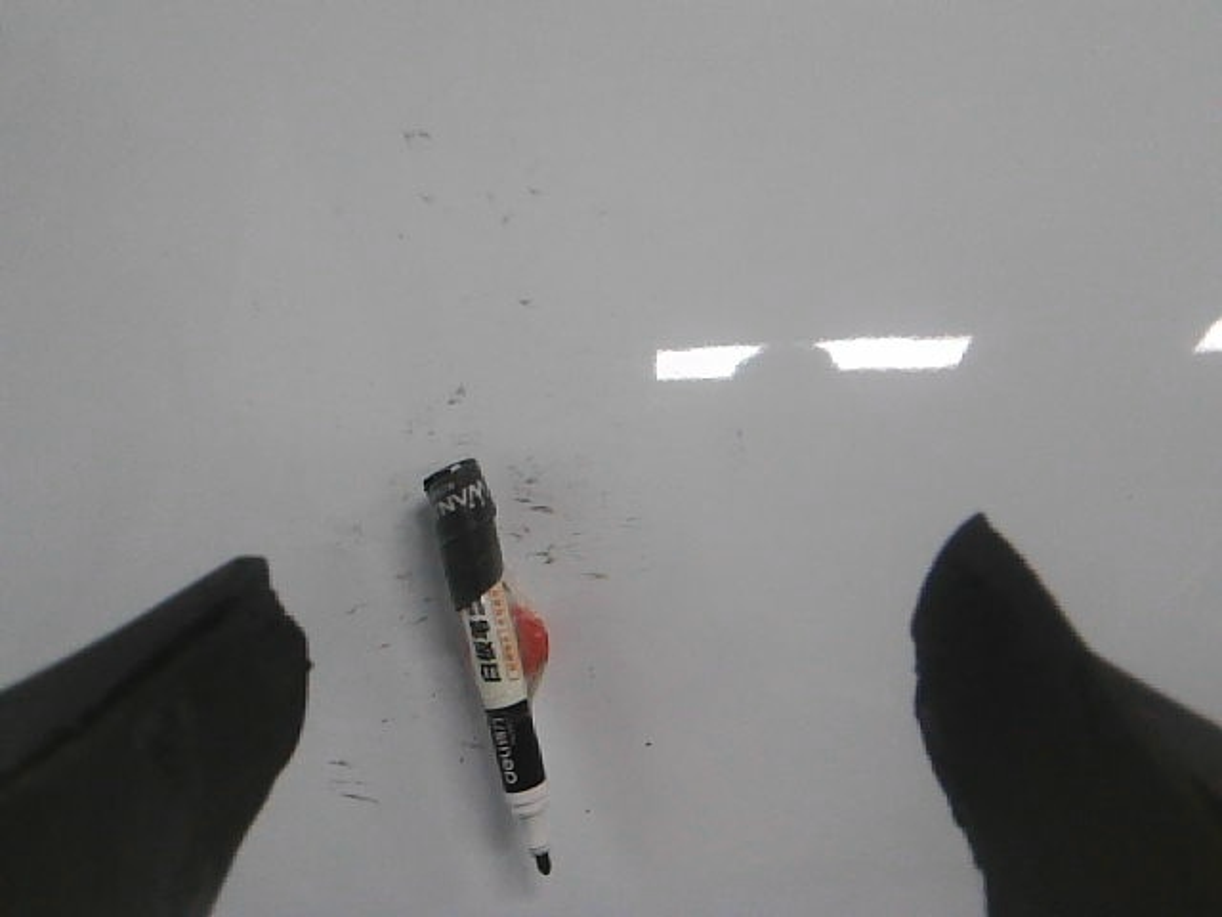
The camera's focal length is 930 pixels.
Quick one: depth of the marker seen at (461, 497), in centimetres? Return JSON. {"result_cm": 30.8}
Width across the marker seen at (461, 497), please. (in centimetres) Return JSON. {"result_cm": 1.6}
